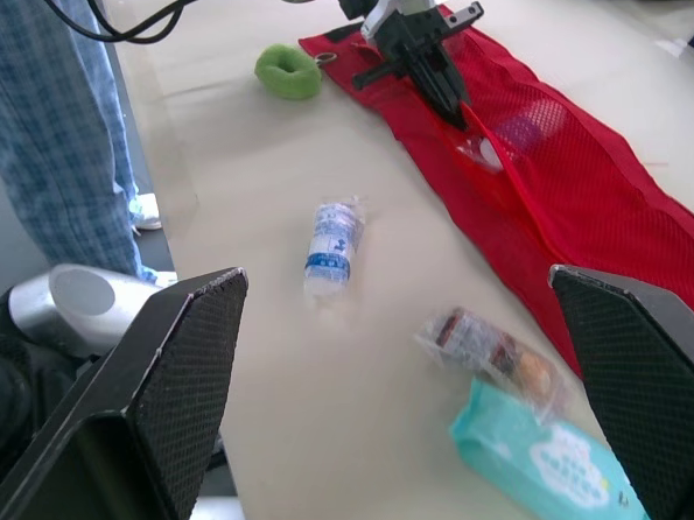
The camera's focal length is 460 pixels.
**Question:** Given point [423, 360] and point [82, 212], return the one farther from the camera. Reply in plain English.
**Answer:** Depth comparison of point [423, 360] and point [82, 212]: the farther is point [82, 212].

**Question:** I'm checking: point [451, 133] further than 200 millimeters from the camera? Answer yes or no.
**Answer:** yes

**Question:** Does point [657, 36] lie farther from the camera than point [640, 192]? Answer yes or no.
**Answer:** yes

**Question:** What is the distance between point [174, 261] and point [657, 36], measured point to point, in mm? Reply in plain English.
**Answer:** Straight-line distance, point [174, 261] to point [657, 36]: 579 millimeters.

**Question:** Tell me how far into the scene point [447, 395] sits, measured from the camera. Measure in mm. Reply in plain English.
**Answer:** In this image, the depth of point [447, 395] is roughly 263 millimeters.

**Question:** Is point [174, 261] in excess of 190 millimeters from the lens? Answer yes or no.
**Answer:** yes

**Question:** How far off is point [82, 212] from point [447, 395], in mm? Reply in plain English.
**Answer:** distance from point [447, 395] to point [82, 212] is roughly 790 millimeters

